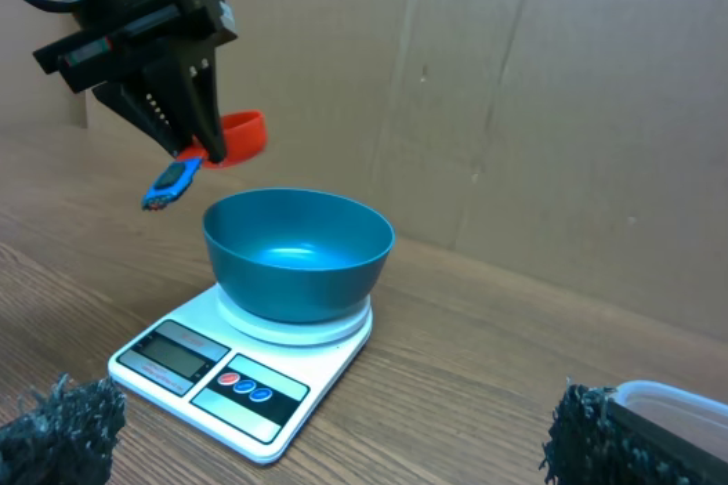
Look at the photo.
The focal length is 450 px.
(1) Could you tell me the side and height adjustment to line the gripper up with the orange scoop located at (x=245, y=136)? A rough figure will do.
Solution: 7cm to the left, 1cm up.
(2) How far forward is the white scale located at (x=239, y=371), measured from the fingertips along where the gripper points? A rough figure will do.
Solution: 19cm.
(3) Give me the depth of the blue bowl located at (x=300, y=243). A rough figure will do.
Solution: 47cm.
(4) Where along the depth axis is the orange scoop located at (x=245, y=136), counting from the camera? A rough figure will do.
Solution: 33cm.
